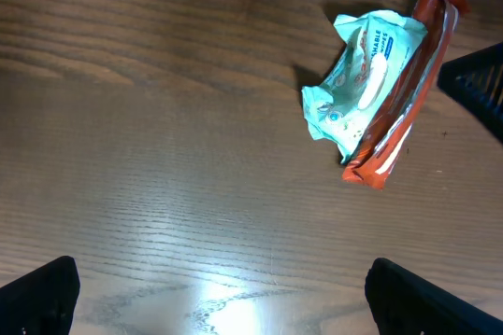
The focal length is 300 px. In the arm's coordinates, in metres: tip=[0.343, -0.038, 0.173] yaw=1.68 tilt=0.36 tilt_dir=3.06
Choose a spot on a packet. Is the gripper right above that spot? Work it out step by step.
Packet: at (382, 35)
Spot straight below the gripper: (204, 184)
Error right in the image ≈ 0.132 m
Error up in the image ≈ 0.121 m
Image right, in the arm's axes = (cos(yaw), sin(yaw)) = (cos(1.68), sin(1.68)) = (-0.109, 0.994)
Image up, in the arm's axes = (-sin(yaw), cos(yaw)) = (-0.994, -0.109)
Move = error right · image right + error up · image up = 0.132 · (-0.109, 0.994) + 0.121 · (-0.994, -0.109) = (-0.135, 0.118) m
Goal = tip + move = (0.343, -0.038) + (-0.135, 0.118) = (0.208, 0.080) m
Length of the move = √((-0.135)² + 0.118²) = 0.179 m
Lined up (within 0.02 m)? 0.179 ≥ 0.02, so no
